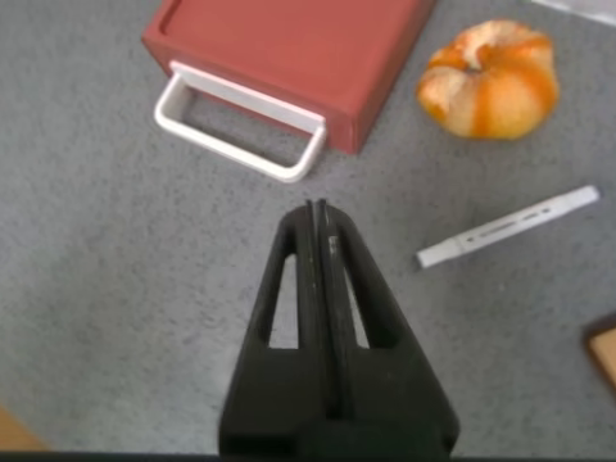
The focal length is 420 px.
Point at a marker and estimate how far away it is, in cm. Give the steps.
Pixel: (543, 212)
Endpoints: (420, 261), (597, 191)
Size in pixels = sqrt((597 - 420)^2 + (261 - 191)^2) = 190 px
True size: about 14.2 cm
Distance = focal length * true size / size in pixels = 420 * 14.2 / 190 = 31.4 cm
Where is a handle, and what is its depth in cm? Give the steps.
Pixel: (189, 77)
Endpoints: (226, 157), (252, 90)
Size in pixels = sqrt((252 - 226)^2 + (157 - 90)^2) = 72 px
True size: about 5.7 cm
Distance = focal length * true size / size in pixels = 420 * 5.7 / 72 = 33.2 cm
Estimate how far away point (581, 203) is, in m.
0.313
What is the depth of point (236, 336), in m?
0.349
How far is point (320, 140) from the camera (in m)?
0.333
